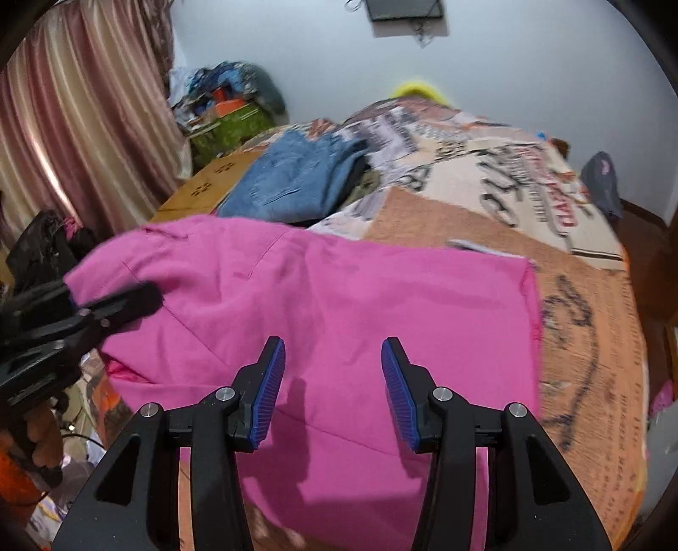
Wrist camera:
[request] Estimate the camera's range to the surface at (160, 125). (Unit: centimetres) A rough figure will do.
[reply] 125 centimetres
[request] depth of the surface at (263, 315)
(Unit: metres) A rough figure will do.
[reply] 0.14 metres
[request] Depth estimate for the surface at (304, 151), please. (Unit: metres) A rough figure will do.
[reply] 0.48 metres
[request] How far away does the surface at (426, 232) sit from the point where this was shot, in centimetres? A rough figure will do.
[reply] 30 centimetres
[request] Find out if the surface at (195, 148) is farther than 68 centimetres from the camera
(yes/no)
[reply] yes
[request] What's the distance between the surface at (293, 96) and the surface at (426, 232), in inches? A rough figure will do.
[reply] 65 inches
